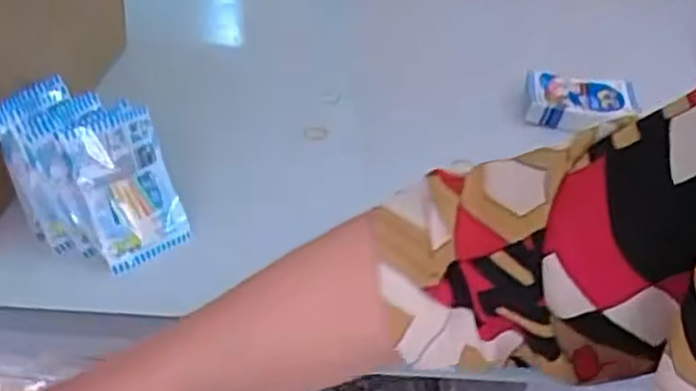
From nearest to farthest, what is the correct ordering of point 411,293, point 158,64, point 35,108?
point 411,293 → point 35,108 → point 158,64

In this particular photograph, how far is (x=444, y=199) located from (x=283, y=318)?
0.09 m

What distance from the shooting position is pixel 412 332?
360mm

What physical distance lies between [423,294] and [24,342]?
35.2 centimetres

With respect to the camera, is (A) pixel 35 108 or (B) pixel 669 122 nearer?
(B) pixel 669 122

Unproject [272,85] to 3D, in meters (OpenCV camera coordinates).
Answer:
(-0.150, -0.221, 1.579)

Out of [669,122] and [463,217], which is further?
[463,217]

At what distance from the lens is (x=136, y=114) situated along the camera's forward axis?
0.56 meters

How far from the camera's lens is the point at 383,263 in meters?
0.36

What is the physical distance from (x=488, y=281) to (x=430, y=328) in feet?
0.15

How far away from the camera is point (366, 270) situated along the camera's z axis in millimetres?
362

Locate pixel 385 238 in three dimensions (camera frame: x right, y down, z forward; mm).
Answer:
(17, 20, 362)

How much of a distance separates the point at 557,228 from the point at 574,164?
0.03 meters

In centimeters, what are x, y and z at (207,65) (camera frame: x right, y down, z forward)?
(-24.6, -22.8, 138.0)

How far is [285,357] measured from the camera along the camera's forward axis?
368 mm

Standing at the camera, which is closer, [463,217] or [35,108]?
[463,217]

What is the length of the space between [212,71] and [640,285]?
47.01 inches

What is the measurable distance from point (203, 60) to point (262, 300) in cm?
105.7

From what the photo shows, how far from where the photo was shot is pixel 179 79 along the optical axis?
4.547ft

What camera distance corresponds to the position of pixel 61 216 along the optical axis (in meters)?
0.56

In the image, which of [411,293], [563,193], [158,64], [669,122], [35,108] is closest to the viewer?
[669,122]

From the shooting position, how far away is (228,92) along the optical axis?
59.49 inches

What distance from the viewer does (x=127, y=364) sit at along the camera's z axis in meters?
0.34
